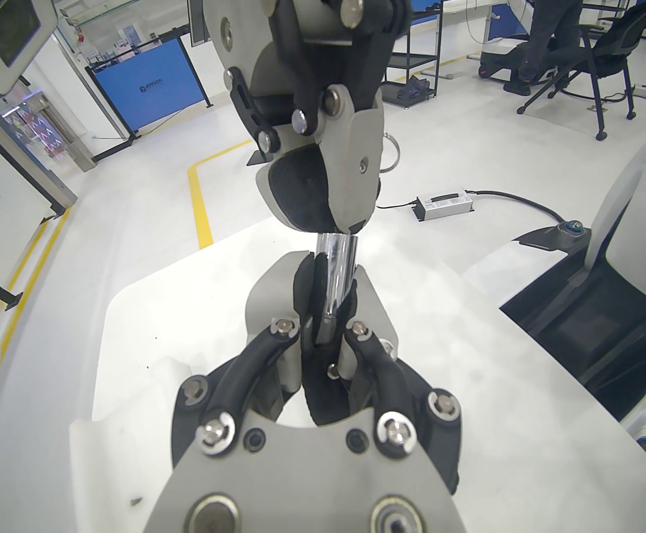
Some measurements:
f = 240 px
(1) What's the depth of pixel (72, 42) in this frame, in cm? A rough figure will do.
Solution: 307 cm
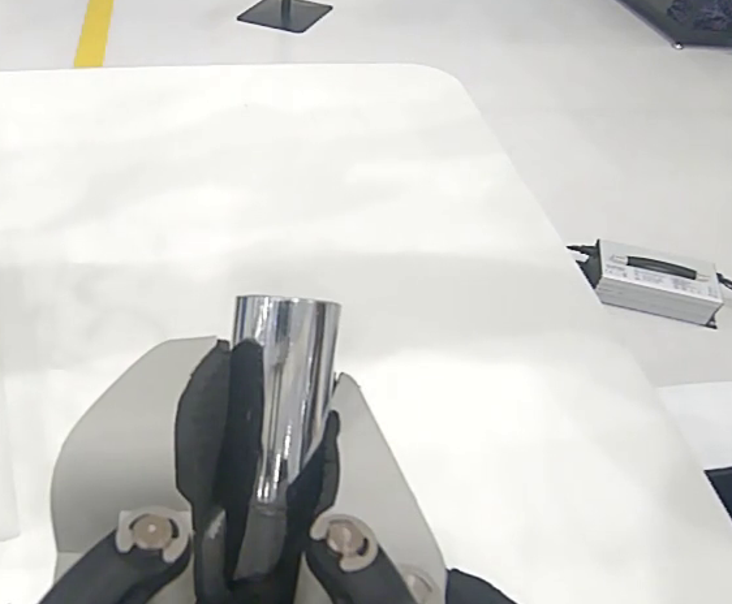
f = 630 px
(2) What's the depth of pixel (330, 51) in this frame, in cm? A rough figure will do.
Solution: 234 cm
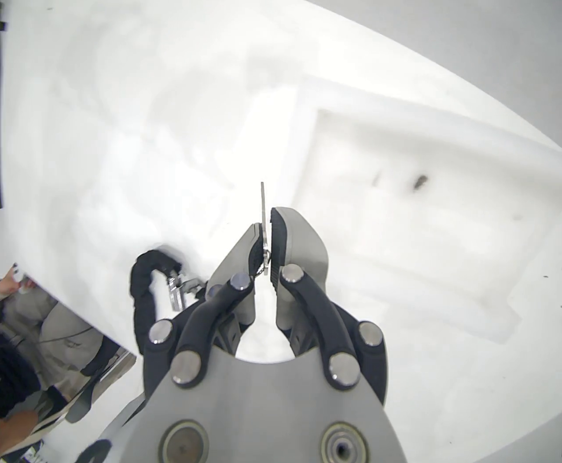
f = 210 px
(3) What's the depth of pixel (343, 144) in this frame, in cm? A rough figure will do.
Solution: 19 cm
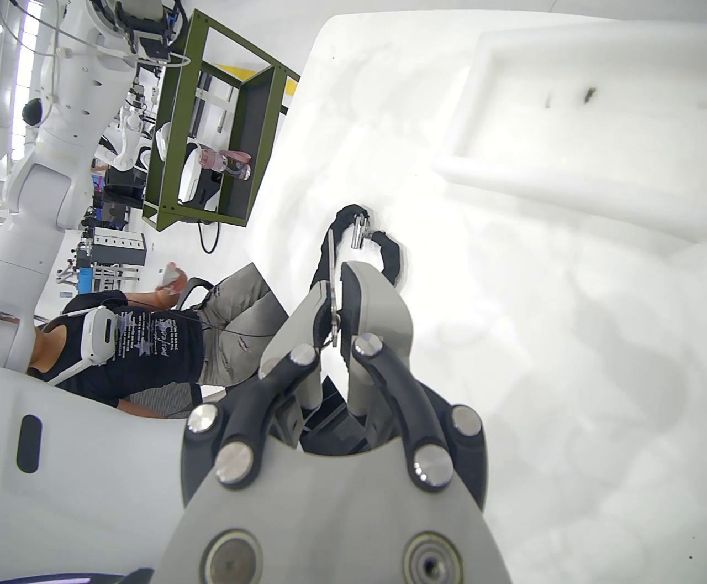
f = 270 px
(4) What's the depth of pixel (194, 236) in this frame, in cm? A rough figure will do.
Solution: 281 cm
